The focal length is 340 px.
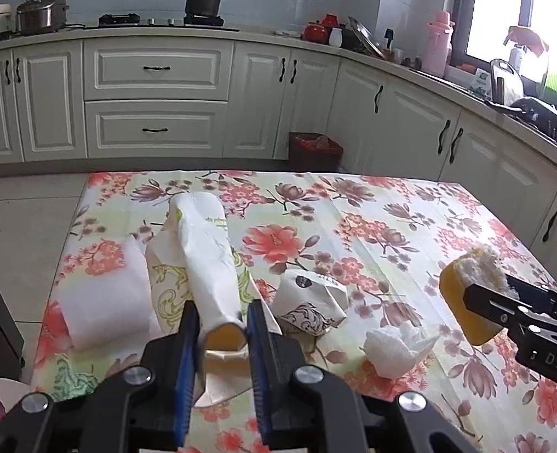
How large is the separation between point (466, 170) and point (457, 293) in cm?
95.6

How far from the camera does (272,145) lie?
1858 millimetres

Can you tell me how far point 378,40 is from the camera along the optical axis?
169.4cm

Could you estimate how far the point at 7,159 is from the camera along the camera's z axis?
137.7 cm

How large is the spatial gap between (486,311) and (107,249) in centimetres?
37.3

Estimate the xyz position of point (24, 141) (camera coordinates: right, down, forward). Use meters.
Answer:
(-1.316, -0.461, 1.370)

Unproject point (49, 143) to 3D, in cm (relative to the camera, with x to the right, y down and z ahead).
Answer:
(-117.9, -44.6, 143.0)

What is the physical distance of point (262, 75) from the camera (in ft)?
5.278

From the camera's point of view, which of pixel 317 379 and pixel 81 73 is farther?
pixel 81 73

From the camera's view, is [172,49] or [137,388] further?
[172,49]

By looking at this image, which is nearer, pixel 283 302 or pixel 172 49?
pixel 283 302

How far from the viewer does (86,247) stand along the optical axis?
13.56 inches

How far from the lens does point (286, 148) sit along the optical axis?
189.7 centimetres

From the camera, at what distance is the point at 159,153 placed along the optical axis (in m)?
1.676

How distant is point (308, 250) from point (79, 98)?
1.524 meters

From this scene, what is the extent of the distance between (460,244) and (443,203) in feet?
0.472

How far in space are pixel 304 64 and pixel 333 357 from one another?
165.5cm

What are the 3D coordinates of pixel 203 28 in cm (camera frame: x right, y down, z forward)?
(-32.2, -94.3, 138.4)

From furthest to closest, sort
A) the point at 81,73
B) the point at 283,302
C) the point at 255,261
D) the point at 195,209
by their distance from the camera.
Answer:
1. the point at 81,73
2. the point at 255,261
3. the point at 283,302
4. the point at 195,209

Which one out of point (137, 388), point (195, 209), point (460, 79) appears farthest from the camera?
point (460, 79)

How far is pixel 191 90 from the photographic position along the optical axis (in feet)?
5.065

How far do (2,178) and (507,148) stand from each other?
7.589ft

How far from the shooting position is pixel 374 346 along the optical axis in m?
0.279
